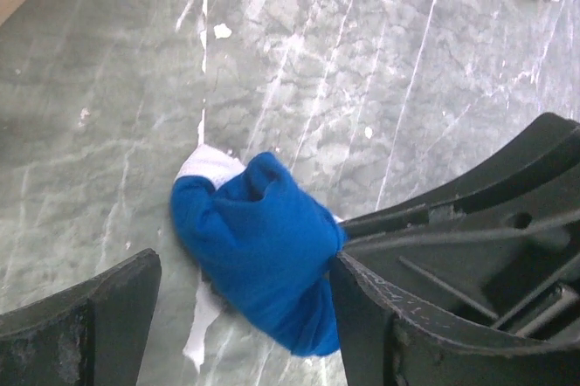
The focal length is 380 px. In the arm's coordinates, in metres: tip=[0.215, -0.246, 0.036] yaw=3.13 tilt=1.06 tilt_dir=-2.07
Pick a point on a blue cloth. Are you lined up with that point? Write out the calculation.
Blue cloth: pixel (262, 236)
Spot straight below the gripper: (242, 256)
Offset right in the picture ≈ 0.002 m
Offset up in the picture ≈ 0.009 m
Picture right, in the arm's axes = (cos(yaw), sin(yaw)) = (cos(3.13), sin(3.13)) = (-1.000, 0.012)
Picture up, in the arm's axes = (-sin(yaw), cos(yaw)) = (-0.012, -1.000)
Move = offset right * picture right + offset up * picture up = 0.002 * (-1.000, 0.012) + 0.009 * (-0.012, -1.000) = (-0.002, -0.009) m
Goal = tip + move = (0.215, -0.246) + (-0.002, -0.009) = (0.213, -0.255) m
Length of the move = sqrt((-0.002)^2 + (-0.009)^2) = 0.009 m
Lined up (within 0.02 m)? 0.009 < 0.02, so yes
